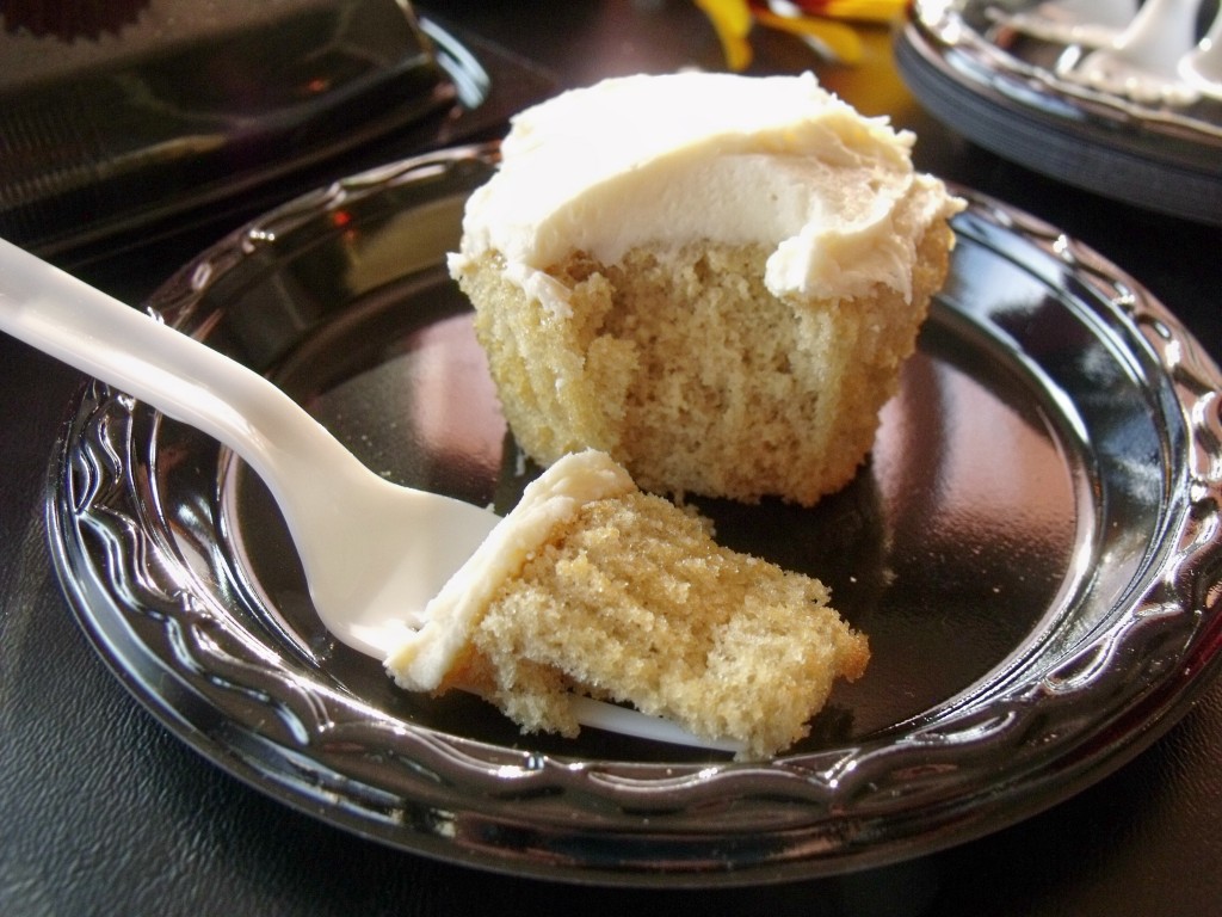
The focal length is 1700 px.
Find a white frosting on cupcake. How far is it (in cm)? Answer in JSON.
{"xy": [707, 183], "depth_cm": 22.8}
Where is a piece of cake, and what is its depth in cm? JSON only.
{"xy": [703, 278], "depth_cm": 23.3}
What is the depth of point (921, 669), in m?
0.220
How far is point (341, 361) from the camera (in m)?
0.266
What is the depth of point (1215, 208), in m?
0.287
